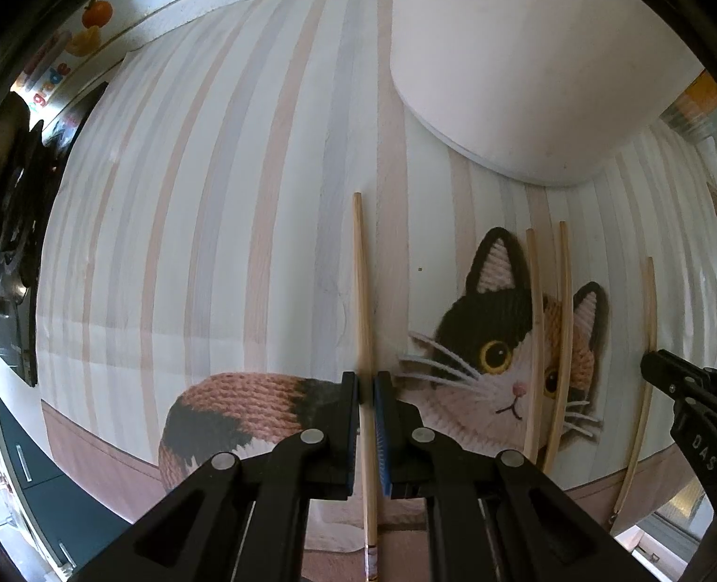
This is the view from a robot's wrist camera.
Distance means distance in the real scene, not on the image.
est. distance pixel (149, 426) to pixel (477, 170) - 9in.
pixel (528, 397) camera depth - 4in.
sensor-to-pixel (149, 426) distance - 5in.
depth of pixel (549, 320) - 5in.
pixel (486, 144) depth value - 4in.
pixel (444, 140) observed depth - 5in.
